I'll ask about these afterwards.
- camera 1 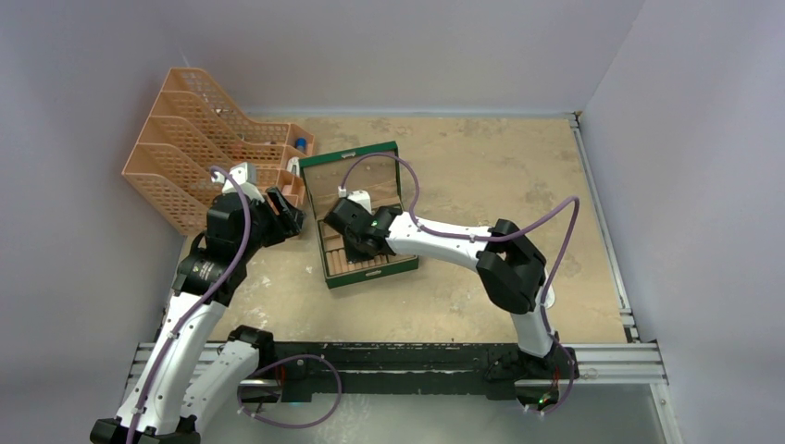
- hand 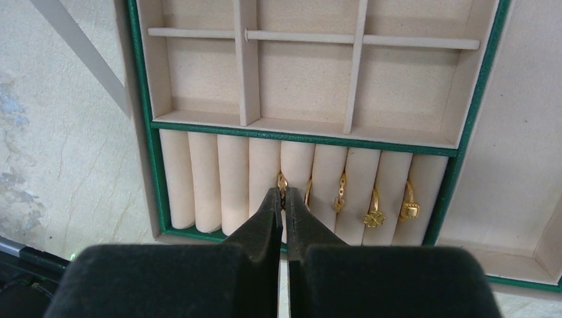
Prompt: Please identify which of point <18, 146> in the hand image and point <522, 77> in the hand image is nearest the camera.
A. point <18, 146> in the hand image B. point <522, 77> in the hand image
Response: B. point <522, 77> in the hand image

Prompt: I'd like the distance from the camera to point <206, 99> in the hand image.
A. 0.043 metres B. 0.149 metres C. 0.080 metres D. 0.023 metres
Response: B. 0.149 metres

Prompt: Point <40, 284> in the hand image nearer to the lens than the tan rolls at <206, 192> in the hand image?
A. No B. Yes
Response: A. No

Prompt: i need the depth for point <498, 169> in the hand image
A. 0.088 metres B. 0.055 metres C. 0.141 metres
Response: C. 0.141 metres

